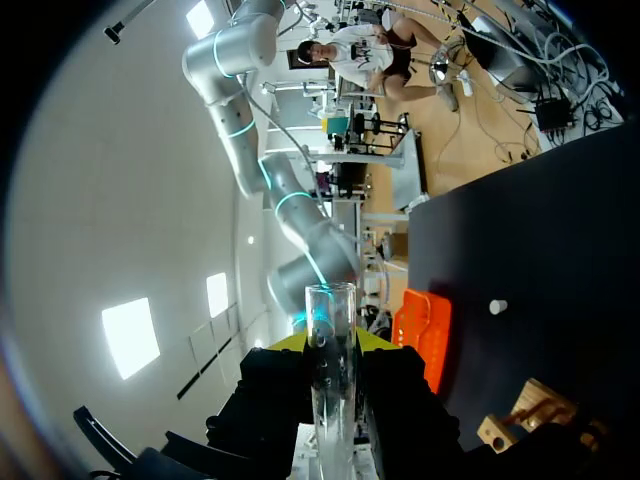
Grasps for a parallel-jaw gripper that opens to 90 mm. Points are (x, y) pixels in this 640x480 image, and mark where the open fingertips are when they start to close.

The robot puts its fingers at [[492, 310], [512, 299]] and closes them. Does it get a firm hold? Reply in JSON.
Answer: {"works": true}

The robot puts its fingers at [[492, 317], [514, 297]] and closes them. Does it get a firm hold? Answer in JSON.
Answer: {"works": true}

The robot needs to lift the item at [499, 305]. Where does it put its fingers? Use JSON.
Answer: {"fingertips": [[500, 292], [503, 318]]}

